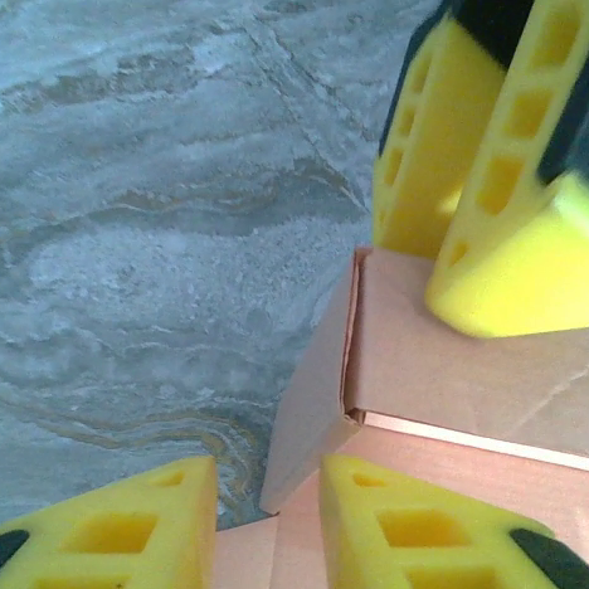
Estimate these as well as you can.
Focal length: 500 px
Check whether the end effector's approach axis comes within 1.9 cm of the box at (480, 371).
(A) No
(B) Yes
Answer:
(A) No
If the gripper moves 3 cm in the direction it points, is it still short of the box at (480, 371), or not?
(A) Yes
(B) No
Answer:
(B) No
